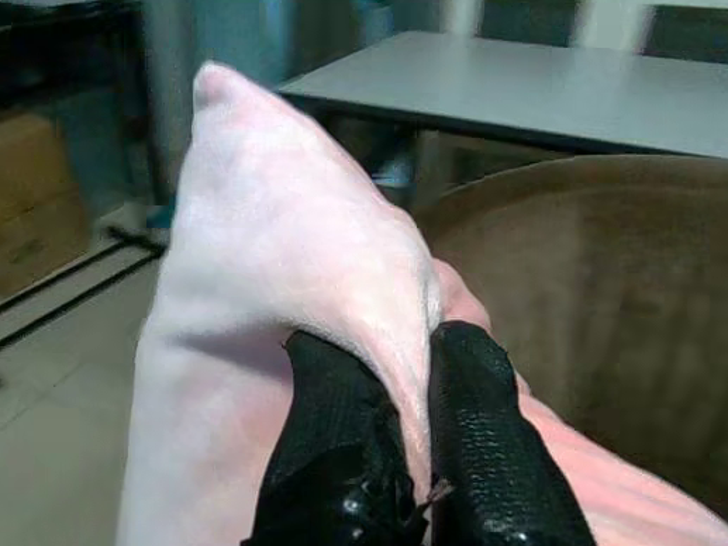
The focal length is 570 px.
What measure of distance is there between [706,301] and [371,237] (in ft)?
1.991

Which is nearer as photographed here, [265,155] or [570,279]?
[265,155]

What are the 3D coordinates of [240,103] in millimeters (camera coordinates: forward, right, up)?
(147, -32, 44)

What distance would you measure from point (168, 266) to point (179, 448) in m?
0.041

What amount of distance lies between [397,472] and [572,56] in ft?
4.011

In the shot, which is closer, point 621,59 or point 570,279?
point 570,279

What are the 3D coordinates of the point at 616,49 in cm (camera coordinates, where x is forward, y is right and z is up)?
(121.4, 52.4, 46.4)

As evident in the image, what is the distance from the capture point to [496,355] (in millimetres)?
78

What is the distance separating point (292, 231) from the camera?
0.347 ft

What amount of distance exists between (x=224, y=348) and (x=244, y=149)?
49 millimetres

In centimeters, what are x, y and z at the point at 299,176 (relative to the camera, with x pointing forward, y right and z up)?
(12.2, -1.4, 2.0)

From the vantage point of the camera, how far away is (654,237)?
61.6 centimetres

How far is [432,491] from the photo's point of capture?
6.4 cm

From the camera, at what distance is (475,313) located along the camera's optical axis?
0.525 feet

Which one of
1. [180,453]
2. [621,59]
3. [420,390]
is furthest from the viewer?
[621,59]

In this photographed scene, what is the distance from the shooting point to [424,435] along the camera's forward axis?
0.223 ft

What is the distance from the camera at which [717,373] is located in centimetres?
59.2

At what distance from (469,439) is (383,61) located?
105.3cm

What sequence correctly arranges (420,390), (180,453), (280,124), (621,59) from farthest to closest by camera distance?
1. (621,59)
2. (280,124)
3. (180,453)
4. (420,390)

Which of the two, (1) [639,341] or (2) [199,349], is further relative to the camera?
(1) [639,341]

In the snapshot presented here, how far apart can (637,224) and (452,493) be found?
63.3 cm

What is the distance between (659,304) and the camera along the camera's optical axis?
0.607 meters

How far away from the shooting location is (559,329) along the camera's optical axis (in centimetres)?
62.5
